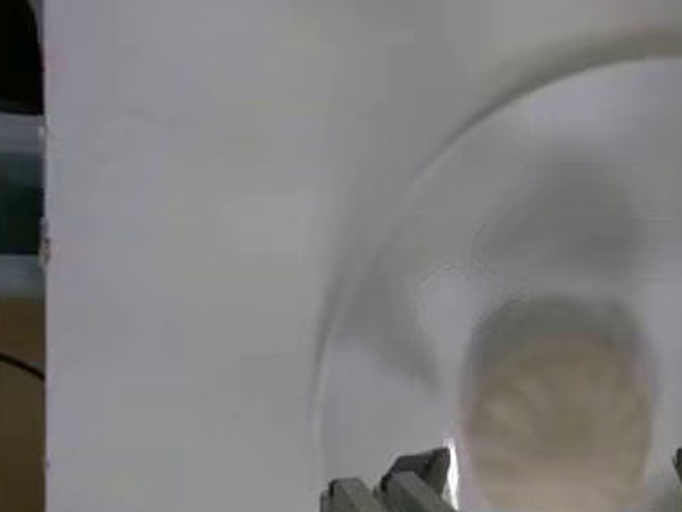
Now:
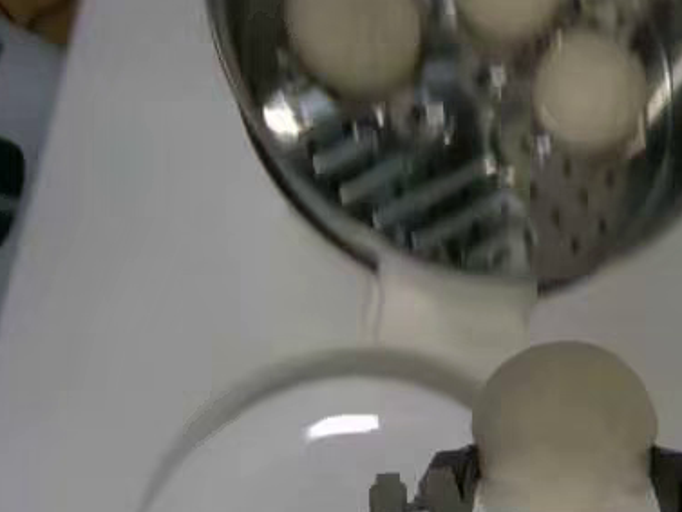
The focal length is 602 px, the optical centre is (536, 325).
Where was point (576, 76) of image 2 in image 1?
out of view
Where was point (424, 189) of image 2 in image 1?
out of view
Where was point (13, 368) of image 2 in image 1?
[87, 102]
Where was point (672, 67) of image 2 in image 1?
out of view
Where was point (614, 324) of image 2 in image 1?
out of view
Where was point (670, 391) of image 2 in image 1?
out of view
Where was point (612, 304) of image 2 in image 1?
out of view
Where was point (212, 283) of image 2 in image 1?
out of view
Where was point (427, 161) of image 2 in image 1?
out of view
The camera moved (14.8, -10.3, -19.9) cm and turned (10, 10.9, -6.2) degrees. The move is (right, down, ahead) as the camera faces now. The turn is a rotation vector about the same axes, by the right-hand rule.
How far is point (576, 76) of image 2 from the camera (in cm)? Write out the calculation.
Match in image 1: out of view, so can't triangulate
Depth by eye ~ 37.1 cm
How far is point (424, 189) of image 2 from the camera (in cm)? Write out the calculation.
Match in image 1: out of view, so can't triangulate
Depth by eye ~ 37.0 cm
